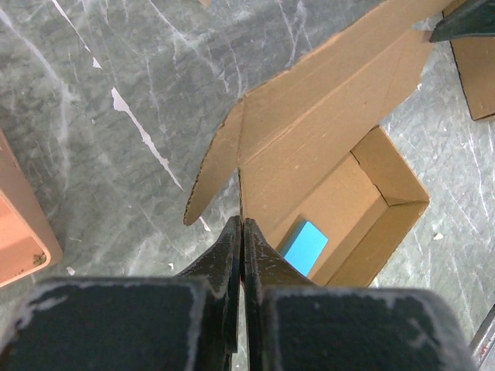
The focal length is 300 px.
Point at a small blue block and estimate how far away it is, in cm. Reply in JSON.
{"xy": [305, 245], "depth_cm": 27.3}
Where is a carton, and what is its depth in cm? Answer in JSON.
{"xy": [29, 247], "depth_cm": 20.8}
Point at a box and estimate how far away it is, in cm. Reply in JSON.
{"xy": [372, 208], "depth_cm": 33.0}
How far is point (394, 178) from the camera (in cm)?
31.0
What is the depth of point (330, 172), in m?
0.313
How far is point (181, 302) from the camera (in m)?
0.030
